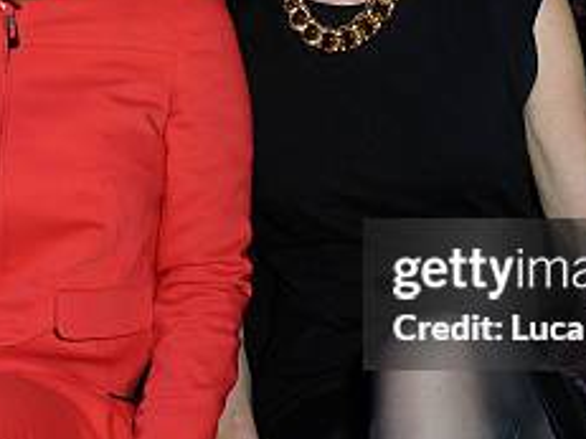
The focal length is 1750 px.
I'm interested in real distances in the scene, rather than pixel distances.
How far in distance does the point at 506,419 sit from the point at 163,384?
0.38 meters

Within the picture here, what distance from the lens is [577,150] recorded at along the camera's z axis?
7.37ft

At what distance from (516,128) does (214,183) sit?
45 centimetres

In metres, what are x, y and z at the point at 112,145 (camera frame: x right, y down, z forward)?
(-0.21, -0.08, 1.99)

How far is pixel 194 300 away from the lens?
2.00m

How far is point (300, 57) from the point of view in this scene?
2281mm

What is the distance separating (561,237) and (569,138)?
5.0 inches

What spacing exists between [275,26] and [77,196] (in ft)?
1.53

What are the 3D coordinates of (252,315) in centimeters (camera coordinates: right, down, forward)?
(-5, 13, 230)

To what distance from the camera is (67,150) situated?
197cm

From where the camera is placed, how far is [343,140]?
88.7 inches

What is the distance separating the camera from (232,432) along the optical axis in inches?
83.0

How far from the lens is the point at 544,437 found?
2.05 m

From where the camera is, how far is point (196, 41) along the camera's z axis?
2047mm

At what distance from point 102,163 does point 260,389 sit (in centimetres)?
42

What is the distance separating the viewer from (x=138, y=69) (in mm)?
2017

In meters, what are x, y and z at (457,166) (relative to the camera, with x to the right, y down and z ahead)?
(0.21, -0.07, 2.25)

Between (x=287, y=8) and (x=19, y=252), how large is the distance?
56 centimetres
